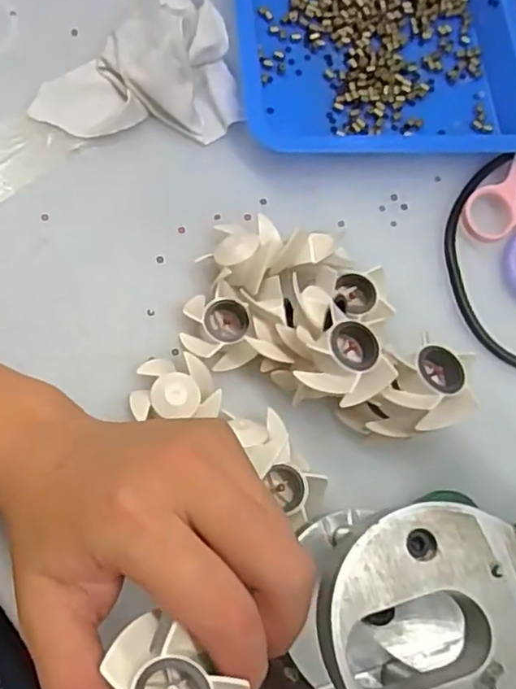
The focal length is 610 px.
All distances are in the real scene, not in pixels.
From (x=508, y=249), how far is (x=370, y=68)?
13.5cm

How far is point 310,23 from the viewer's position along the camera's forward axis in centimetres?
39.2

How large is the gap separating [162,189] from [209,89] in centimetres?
6.9

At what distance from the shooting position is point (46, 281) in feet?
1.055

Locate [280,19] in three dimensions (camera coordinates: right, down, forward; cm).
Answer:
(1.0, -20.2, 38.7)

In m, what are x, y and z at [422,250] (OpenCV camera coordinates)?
(0.090, -0.055, 0.374)

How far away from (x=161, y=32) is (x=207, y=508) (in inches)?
10.26

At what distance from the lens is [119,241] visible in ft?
1.100

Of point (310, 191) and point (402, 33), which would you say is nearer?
point (310, 191)

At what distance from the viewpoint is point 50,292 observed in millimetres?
319

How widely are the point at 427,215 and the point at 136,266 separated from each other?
17.2cm

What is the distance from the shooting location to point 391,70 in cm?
39.2

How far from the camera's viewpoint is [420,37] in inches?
16.03

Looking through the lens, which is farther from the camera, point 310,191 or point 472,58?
point 472,58

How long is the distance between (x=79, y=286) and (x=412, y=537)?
20.9 cm

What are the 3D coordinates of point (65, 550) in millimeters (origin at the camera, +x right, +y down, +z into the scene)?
(-63, 65, 187)

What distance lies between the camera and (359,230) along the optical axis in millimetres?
367

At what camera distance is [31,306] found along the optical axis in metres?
0.314

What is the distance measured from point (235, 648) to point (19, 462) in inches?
4.15

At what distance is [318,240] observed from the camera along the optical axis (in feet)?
1.059
